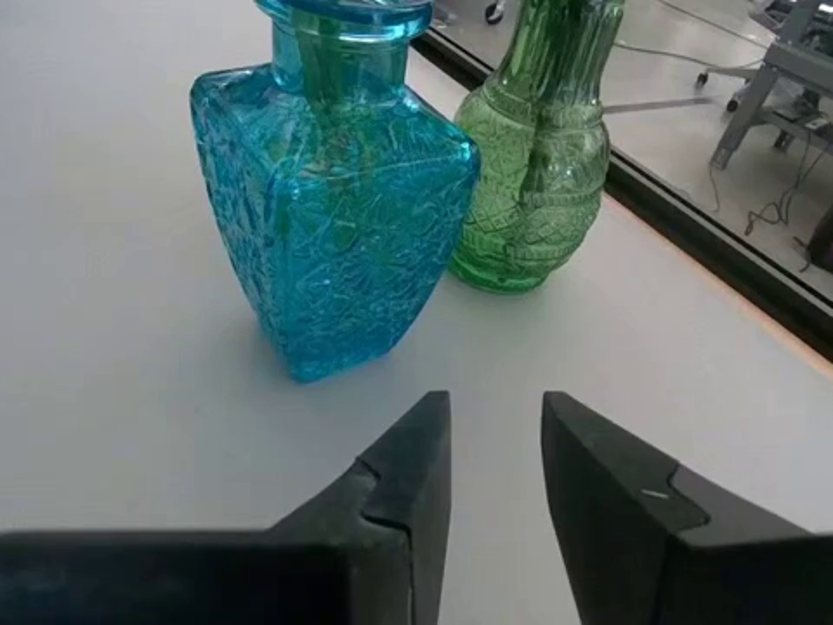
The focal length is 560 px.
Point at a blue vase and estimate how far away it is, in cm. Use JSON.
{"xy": [342, 167], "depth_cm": 13.9}
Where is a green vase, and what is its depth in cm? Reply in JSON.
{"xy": [531, 115], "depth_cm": 20.8}
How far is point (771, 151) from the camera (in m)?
2.925
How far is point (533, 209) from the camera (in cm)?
22.3
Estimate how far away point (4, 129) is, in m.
0.277
